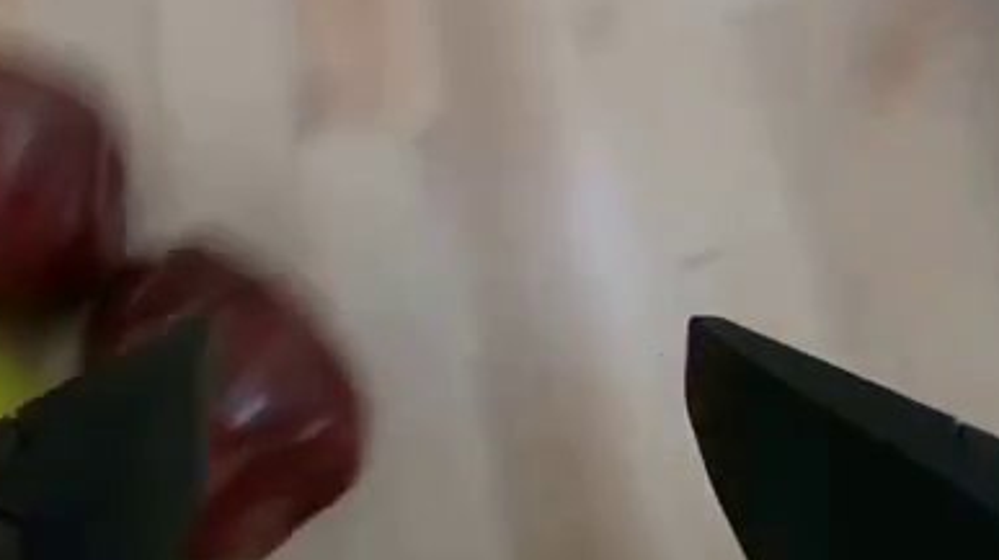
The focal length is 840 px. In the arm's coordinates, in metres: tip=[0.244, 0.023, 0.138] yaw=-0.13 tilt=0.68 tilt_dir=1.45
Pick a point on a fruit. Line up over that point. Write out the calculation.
Fruit: pixel (285, 442)
Going straight down, the gripper lands at: (418, 425)
Offset right in the picture ≈ -0.032 m
Offset up in the picture ≈ -0.008 m
Picture right, in the arm's axes = (cos(yaw), sin(yaw)) = (cos(-0.13), sin(-0.13)) = (0.992, -0.130)
Picture up, in the arm's axes = (-sin(yaw), cos(yaw)) = (0.130, 0.992)
Move = offset right × picture right + offset up × picture up = -0.032 × (0.992, -0.130) + (-0.008) × (0.130, 0.992) = (-0.033, -0.004) m
Goal = tip + move = (0.244, 0.023) + (-0.033, -0.004) = (0.211, 0.019) m
Length of the move = √((-0.033)² + (-0.004)²) = 0.033 m
Already lined up (within 0.02 m)? 0.033 ≥ 0.02, so no
